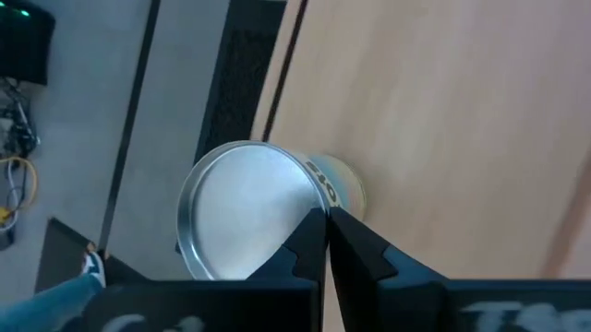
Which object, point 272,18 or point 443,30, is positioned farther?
point 272,18

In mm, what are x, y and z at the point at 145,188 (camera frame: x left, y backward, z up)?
(757, -1473, -97)

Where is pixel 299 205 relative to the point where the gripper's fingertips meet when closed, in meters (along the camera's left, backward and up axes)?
(0.010, -0.009, 0.005)

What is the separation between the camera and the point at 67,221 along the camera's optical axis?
175.9 centimetres

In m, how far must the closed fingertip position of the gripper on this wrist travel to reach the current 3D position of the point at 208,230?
0.058

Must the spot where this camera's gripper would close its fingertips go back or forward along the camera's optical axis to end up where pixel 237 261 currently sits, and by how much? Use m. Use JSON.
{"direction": "forward", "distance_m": 0.019}

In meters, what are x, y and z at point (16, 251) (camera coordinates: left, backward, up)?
(1.937, -2.034, -0.566)

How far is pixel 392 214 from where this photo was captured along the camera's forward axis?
21.2cm

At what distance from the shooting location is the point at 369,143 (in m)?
0.218

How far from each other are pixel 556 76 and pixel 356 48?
0.123 m

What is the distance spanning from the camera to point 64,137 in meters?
1.759

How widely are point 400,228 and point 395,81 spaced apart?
104 mm

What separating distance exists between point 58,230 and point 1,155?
29.68 inches

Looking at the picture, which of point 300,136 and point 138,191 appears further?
point 138,191

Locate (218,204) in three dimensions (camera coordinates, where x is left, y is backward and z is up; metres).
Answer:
(0.036, -0.133, -0.016)

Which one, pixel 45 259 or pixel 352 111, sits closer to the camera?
pixel 352 111

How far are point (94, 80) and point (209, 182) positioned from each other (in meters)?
1.924

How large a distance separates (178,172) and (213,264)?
4.419ft

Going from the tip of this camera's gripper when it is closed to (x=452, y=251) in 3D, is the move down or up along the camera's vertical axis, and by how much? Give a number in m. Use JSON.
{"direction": "down", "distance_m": 0.035}

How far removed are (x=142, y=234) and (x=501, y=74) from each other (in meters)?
1.623

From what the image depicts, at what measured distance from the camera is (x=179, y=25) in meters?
1.386

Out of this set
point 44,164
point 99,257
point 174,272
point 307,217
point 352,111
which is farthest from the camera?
point 44,164

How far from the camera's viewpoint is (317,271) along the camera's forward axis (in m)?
0.062

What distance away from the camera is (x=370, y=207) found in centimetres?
21.8

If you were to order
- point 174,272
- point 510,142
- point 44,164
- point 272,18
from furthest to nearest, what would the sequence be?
point 44,164 → point 174,272 → point 272,18 → point 510,142

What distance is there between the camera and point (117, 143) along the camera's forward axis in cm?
156.1

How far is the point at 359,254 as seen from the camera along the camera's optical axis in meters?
0.070
